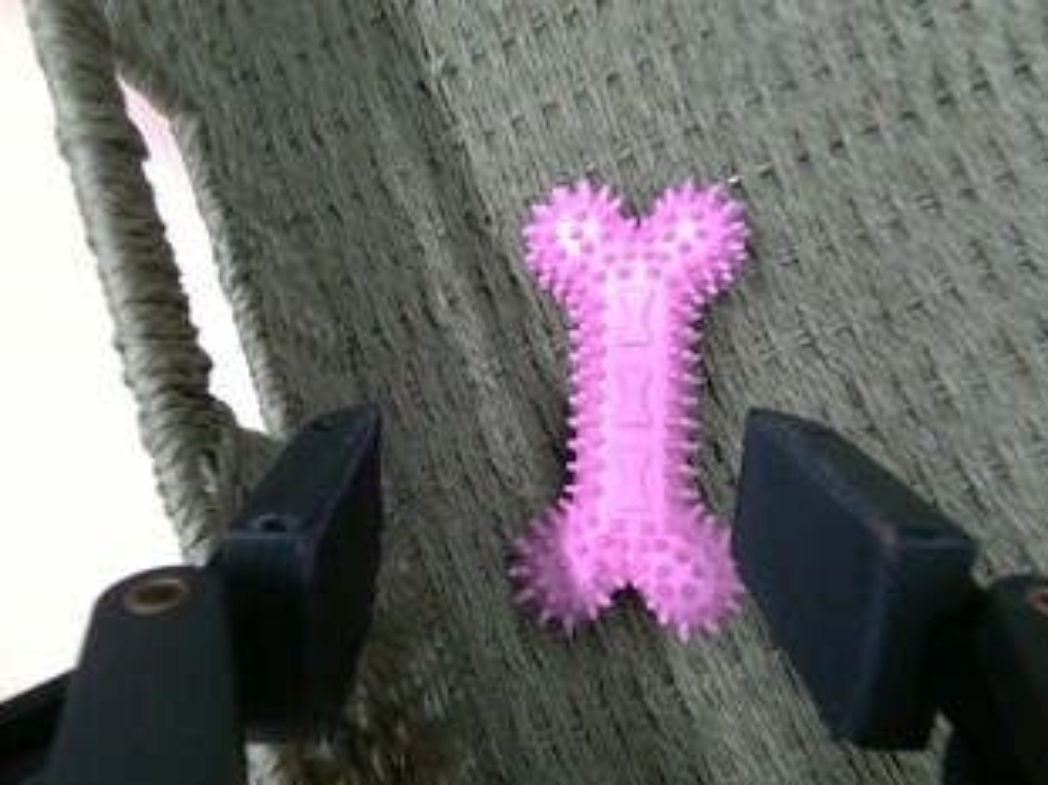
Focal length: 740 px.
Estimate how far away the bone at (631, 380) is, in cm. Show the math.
Real size ~ 9.4 cm
Edges: (628, 586), (635, 216)
Apparent size = sqrt((635 - 628)**2 + (586 - 216)**2) = 370 px
Distance from the camera = focal length * real size / apparent size = 740 * 9.4 / 370 = 18.8 cm
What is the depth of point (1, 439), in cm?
24.9
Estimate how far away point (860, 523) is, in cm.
7.4
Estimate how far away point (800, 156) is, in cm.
21.2
